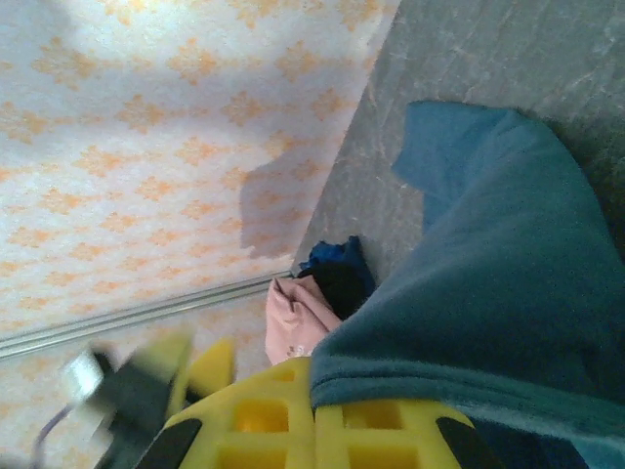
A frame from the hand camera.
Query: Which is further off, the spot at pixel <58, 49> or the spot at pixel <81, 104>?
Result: The spot at pixel <81, 104>, I'd say.
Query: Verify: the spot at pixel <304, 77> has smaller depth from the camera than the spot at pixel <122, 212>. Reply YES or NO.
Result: YES.
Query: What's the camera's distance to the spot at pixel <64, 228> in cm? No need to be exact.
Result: Around 57 cm.
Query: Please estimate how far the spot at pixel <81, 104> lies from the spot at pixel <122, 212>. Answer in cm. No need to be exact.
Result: The distance is about 21 cm.
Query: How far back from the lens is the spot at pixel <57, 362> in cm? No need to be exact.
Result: Approximately 80 cm.
